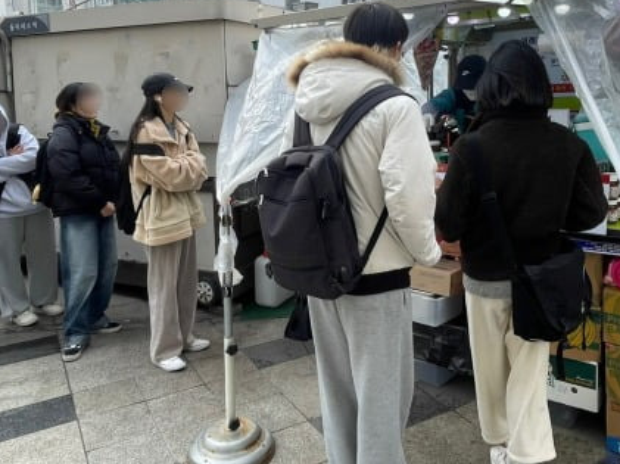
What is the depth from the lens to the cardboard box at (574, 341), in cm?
279.1
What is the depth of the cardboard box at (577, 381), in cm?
284.2
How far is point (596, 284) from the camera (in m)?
2.79
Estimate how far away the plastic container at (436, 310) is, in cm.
322.3
